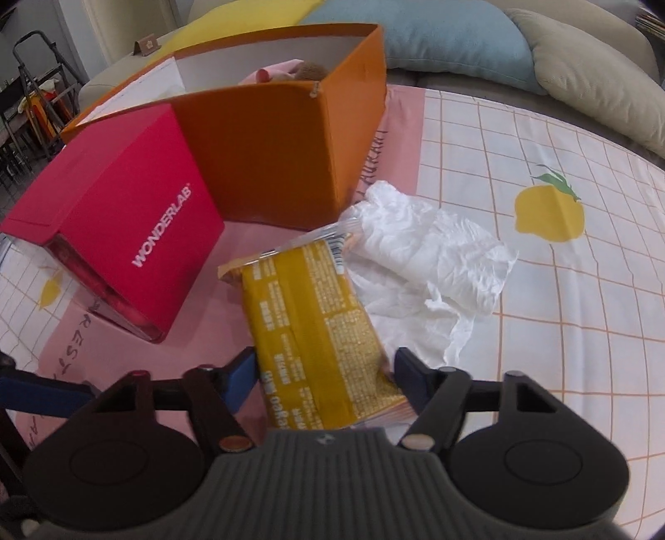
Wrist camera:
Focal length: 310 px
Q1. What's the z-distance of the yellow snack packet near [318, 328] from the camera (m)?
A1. 0.140

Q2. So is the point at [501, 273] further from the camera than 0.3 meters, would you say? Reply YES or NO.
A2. NO

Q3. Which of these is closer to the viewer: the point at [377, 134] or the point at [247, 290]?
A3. point at [247, 290]

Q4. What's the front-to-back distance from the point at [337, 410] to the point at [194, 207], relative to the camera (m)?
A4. 0.074

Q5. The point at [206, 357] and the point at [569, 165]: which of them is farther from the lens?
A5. point at [569, 165]

